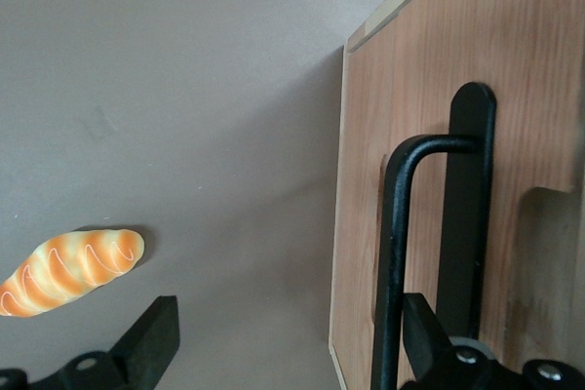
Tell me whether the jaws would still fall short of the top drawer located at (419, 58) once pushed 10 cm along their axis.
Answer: No.
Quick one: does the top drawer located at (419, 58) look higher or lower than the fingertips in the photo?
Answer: Higher.
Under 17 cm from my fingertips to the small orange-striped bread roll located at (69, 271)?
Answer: No.
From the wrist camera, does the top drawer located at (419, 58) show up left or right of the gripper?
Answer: right
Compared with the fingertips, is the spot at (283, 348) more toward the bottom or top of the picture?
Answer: Bottom.
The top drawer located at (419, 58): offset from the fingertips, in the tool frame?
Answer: Right: 7.0 cm; up: 10.1 cm; forward: 6.1 cm.
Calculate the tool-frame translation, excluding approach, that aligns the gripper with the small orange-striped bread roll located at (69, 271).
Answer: Left: 20.9 cm; down: 7.6 cm.
